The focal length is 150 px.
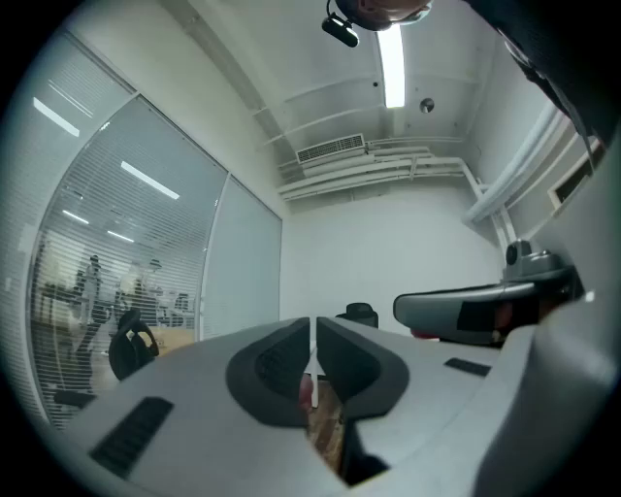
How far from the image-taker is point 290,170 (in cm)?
234.6

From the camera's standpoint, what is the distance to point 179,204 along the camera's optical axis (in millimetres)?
788

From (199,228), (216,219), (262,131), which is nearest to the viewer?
(199,228)

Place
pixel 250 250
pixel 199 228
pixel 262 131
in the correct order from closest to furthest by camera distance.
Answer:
pixel 199 228 → pixel 250 250 → pixel 262 131

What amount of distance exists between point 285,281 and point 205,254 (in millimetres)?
1247

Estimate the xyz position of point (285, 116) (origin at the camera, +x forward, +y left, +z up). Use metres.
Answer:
(1.530, 0.343, 1.712)

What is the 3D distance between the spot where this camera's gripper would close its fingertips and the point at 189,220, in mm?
1197

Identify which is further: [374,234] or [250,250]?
[374,234]

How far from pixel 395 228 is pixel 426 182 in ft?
4.036

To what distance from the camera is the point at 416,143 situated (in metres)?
1.740

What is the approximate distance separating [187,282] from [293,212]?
207.4cm

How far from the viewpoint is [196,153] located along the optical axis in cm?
89.5

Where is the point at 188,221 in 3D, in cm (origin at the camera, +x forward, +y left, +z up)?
(86.1, 88.3, 18.3)

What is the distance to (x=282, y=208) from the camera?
7.562 feet

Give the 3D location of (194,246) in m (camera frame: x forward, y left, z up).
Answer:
(0.896, 0.851, 0.009)

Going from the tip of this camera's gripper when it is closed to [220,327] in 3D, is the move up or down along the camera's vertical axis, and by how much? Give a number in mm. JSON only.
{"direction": "down", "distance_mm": 602}

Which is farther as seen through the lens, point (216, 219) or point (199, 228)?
point (216, 219)

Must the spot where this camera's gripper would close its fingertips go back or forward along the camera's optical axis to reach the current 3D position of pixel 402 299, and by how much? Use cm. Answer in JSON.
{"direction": "back", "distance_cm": 2.6}

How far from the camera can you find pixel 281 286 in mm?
2038

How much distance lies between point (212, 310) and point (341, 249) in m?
1.691

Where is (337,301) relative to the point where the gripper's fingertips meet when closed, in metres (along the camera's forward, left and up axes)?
(1.701, -0.318, -0.648)

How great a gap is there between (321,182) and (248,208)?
1.185m

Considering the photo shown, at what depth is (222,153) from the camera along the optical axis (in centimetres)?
115.7

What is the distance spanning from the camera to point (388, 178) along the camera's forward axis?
1.970 metres

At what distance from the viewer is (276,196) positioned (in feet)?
6.998

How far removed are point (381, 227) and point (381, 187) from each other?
817mm

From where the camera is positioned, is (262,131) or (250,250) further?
(262,131)
